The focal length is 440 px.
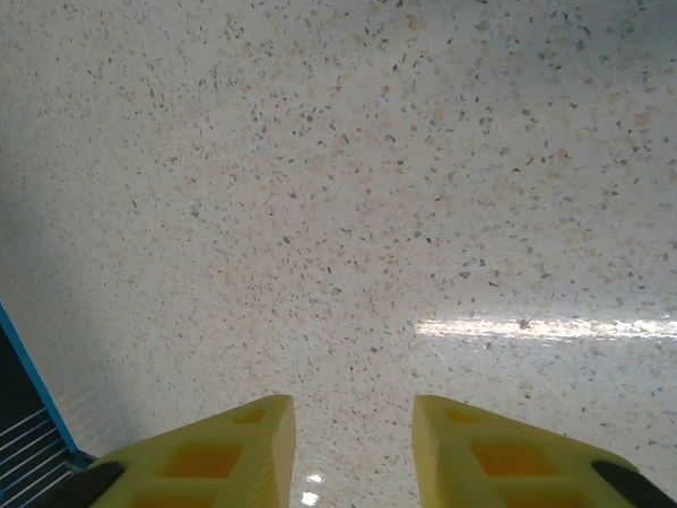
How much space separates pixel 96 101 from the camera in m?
0.286

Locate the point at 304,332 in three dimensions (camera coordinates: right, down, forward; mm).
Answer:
(-20, 45, 257)

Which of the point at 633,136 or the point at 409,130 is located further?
the point at 409,130

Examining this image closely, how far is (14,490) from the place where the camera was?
635 mm

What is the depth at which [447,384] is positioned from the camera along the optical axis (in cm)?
21.4

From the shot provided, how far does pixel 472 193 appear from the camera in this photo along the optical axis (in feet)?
0.562

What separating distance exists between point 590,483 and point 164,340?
13.72 inches

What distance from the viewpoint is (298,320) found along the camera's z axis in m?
0.256

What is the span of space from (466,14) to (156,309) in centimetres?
29.8

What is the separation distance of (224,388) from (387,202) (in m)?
0.215

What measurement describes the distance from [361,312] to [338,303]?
0.014 metres

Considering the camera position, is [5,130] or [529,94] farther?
[5,130]

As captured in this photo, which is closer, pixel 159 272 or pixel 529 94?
pixel 529 94

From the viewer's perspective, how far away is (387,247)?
203mm

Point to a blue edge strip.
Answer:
(17,349)

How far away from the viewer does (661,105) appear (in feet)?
0.422

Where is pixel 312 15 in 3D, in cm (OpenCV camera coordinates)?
(-1.1, -9.8, 18.1)

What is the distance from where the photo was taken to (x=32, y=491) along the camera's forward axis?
65.0cm
